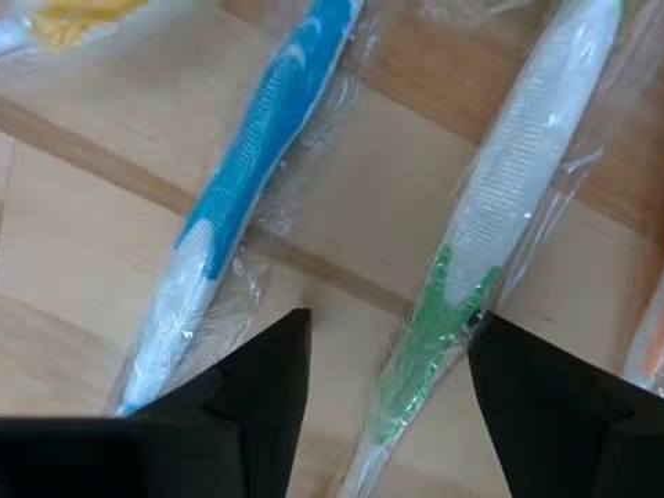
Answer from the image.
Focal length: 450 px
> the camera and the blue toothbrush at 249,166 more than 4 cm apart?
Yes.
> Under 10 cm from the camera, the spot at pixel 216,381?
Yes.
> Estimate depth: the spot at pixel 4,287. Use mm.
111 mm.
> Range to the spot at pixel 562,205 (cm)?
8.7 cm.
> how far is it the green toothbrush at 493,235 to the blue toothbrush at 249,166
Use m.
0.049 m.
